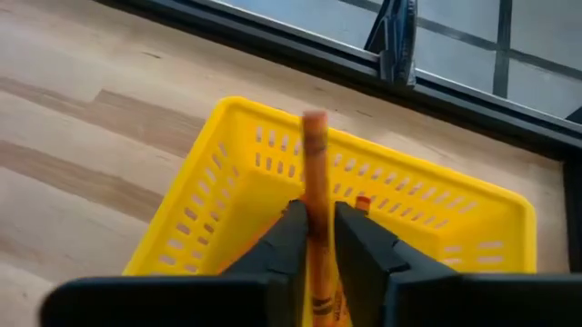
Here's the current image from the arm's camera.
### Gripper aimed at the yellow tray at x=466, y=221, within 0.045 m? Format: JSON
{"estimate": false}

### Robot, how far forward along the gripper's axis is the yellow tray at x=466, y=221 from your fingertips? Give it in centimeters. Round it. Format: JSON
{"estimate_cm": 4}

